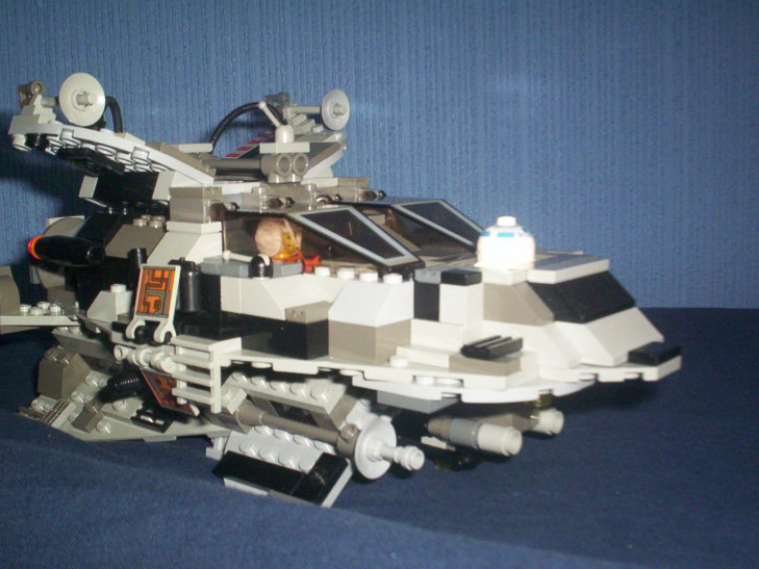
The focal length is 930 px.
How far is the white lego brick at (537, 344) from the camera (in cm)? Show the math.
Edge pixels: (478, 339), (588, 339)
Real size ≈ 2.8 cm
Size in the image = 588 - 478 = 110 px
Distance from the camera = focal length * real size / size in the image = 930 * 2.8 / 110 = 23.7 cm
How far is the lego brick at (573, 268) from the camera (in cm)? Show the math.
Edge pixels: (527, 277), (608, 259)
Real size ≈ 2.2 cm
Size in the image = sqrt((608 - 527)^2 + (277 - 259)^2) = 83 px
Distance from the camera = focal length * real size / size in the image = 930 * 2.2 / 83 = 24.7 cm
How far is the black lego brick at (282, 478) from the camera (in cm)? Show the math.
Edge pixels: (219, 460), (347, 484)
Real size ≈ 3.8 cm
Size in the image = sqrt((347 - 219)^2 + (484 - 460)^2) = 130 px
Distance from the camera = focal length * real size / size in the image = 930 * 3.8 / 130 = 27.2 cm
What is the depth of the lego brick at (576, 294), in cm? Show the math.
Edge pixels: (529, 284), (635, 304)
Real size ≈ 2.9 cm
Size in the image = sqrt((635 - 529)^2 + (304 - 284)^2) = 108 px
Distance from the camera = focal length * real size / size in the image = 930 * 2.9 / 108 = 25.0 cm
